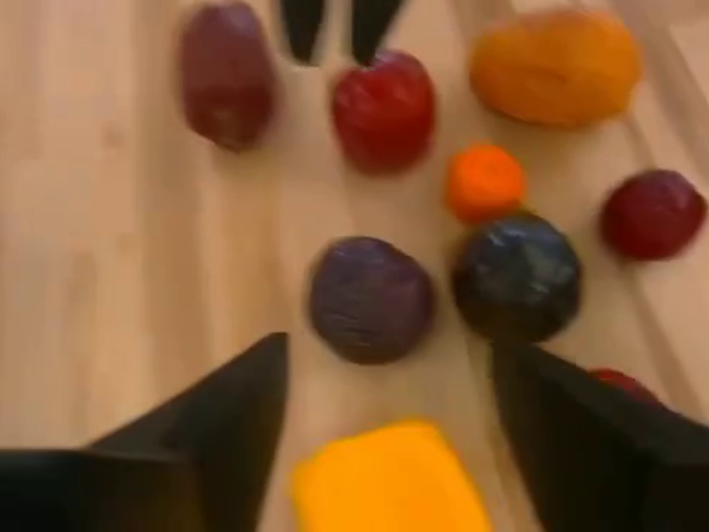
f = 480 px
If objects in the photo were listed from top to bottom, which of the red apple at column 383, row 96 or the small orange fruit at column 485, row 179 would come later?
the small orange fruit
Hit the yellow fruit at column 556, row 59 sideways toward the nearest side edge of the frame. Which way is that, left or right?
right
If this photo were rotated a quarter turn clockwise, would the red apple end up above or below the yellow fruit at column 556, row 59?
above
If you crop this photo a little at a time from the top edge, which of the dark purple fruit at column 372, row 302 or the red apple gets cut off first?
the red apple
